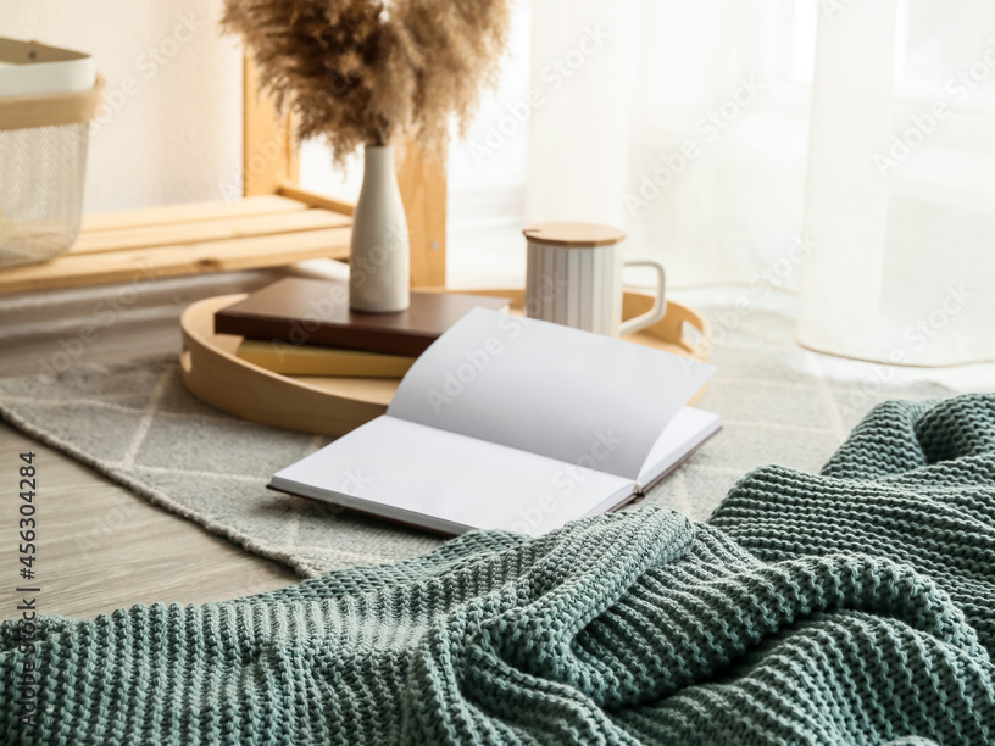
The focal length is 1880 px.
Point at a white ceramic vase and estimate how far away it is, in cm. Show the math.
Pixel: (379, 239)
Edges: (379, 145), (379, 311)
Apparent size = 311 - 145 = 166 px
True size ≈ 12.4 cm
Depth = focal length · true size / apparent size = 1880 · 12.4 / 166 = 140.4 cm
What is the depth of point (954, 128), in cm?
157.2
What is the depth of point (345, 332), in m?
1.372
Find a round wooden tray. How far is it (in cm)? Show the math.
Pixel: (354, 395)
Edges: (189, 388), (705, 333)
Apparent size = √((705 - 189)² + (388 - 333)²) = 519 px
True size ≈ 37.0 cm
Depth = focal length · true size / apparent size = 1880 · 37.0 / 519 = 134.0 cm
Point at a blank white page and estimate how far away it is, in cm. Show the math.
Pixel: (449, 482)
Edges: (278, 472), (624, 499)
Apparent size = √((624 - 278)² + (499 - 472)²) = 347 px
True size ≈ 21.4 cm
Depth = focal length · true size / apparent size = 1880 · 21.4 / 347 = 115.9 cm
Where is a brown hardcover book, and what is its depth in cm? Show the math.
Pixel: (340, 322)
Edges: (216, 315), (506, 310)
Apparent size = √((506 - 216)² + (315 - 310)²) = 290 px
True size ≈ 21.3 cm
Depth = focal length · true size / apparent size = 1880 · 21.3 / 290 = 138.1 cm
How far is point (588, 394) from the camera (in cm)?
120.9
